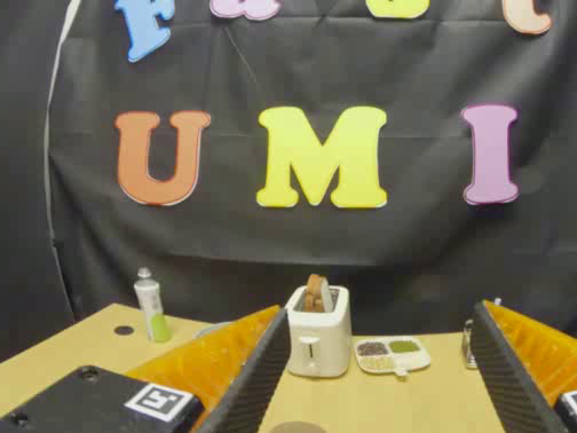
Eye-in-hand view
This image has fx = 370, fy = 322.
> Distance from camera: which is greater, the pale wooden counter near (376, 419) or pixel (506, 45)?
pixel (506, 45)
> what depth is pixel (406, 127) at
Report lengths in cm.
88
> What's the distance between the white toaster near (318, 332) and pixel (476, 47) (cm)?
91
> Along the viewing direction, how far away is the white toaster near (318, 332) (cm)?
65
